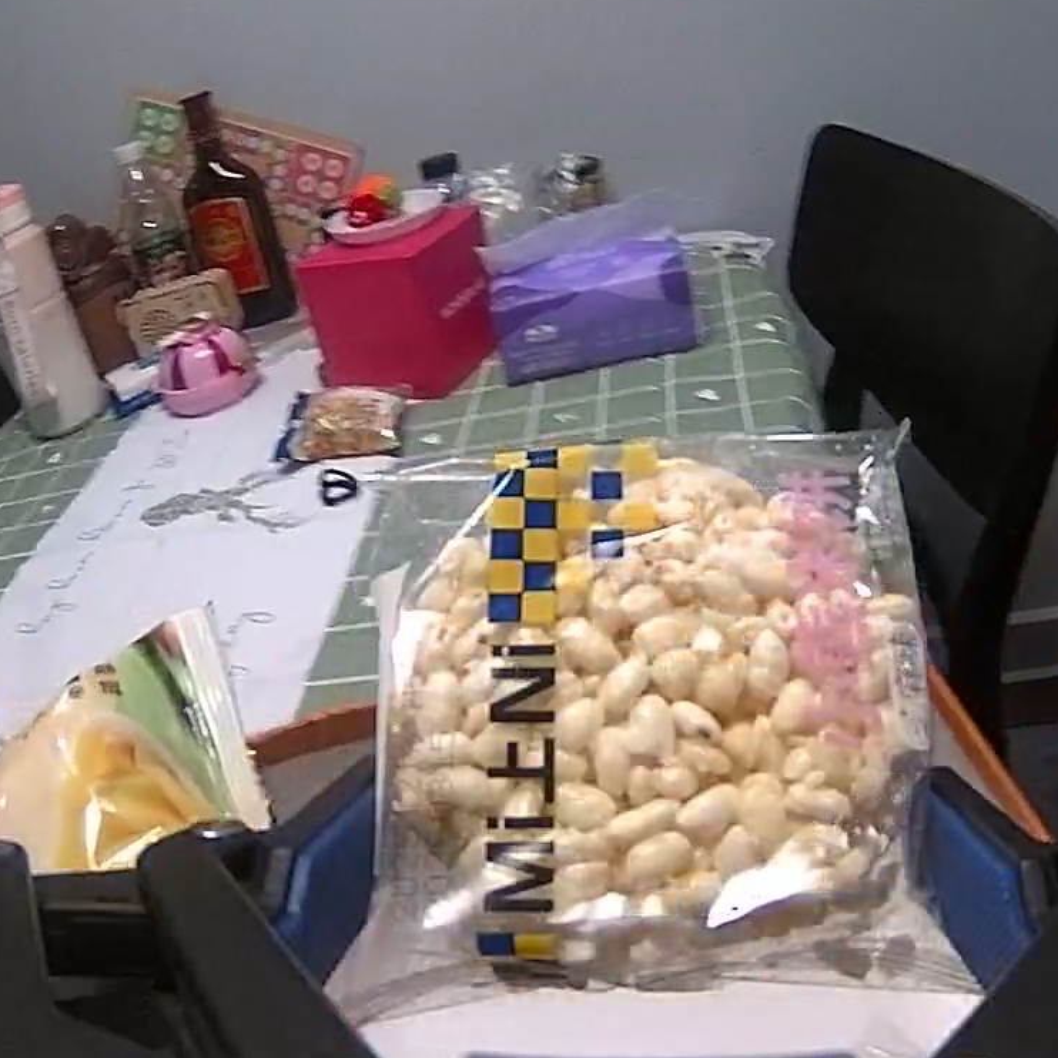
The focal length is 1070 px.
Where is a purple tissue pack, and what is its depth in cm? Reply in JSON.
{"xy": [601, 304], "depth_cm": 76.8}
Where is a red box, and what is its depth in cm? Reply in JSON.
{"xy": [402, 304], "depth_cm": 76.6}
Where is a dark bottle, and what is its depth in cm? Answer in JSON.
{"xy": [228, 214], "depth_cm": 98.8}
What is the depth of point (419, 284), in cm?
75.9
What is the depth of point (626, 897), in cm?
12.4
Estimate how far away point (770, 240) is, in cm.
98.6
